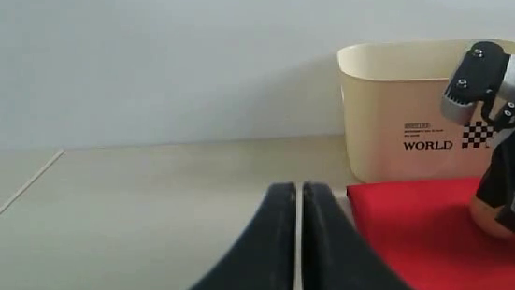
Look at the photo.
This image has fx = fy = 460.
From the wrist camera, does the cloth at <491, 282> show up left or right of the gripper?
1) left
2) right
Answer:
2) right
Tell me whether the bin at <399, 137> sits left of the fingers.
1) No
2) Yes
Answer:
1) No
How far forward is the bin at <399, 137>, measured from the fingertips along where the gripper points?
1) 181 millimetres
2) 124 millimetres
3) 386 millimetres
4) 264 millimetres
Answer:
3) 386 millimetres
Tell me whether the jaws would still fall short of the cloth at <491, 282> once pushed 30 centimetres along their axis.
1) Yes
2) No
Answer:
2) No
